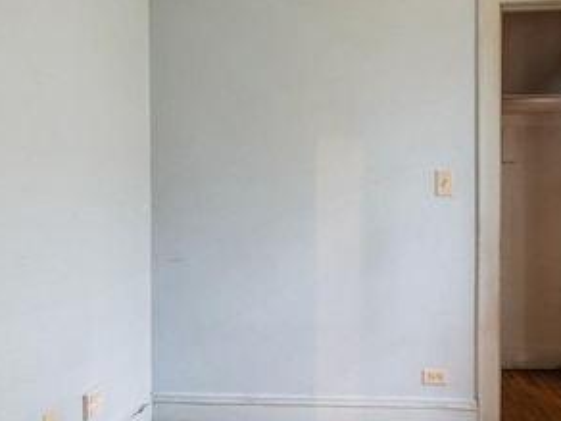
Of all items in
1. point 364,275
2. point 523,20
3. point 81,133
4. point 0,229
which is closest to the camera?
point 0,229

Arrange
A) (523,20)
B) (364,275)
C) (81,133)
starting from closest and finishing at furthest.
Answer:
1. (81,133)
2. (364,275)
3. (523,20)

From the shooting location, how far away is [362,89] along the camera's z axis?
2.51 m

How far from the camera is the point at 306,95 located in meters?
2.56

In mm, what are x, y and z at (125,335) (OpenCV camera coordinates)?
(-711, 596, 2407)

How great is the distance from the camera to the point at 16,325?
1.68m

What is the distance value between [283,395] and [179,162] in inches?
51.1

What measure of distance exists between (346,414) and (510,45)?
2.65 metres

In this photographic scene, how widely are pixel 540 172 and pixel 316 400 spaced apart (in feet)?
7.46

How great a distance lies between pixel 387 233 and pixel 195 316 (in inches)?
42.2

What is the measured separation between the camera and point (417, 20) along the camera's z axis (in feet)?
8.14

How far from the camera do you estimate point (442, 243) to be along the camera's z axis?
2419mm

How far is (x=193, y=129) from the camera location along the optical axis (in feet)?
8.69

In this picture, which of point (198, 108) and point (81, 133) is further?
point (198, 108)

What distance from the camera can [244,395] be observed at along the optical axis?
8.34ft

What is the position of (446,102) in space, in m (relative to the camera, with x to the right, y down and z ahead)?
(0.83, -0.52, 2.44)

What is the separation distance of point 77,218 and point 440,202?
1623mm

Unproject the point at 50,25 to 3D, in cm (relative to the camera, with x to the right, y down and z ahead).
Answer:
(-80, -65, 194)

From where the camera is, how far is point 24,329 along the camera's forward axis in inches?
67.6

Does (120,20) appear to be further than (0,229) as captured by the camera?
Yes

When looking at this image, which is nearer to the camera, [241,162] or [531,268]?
[241,162]

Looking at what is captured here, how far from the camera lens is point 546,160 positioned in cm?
341

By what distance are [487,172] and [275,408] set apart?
1.58 meters
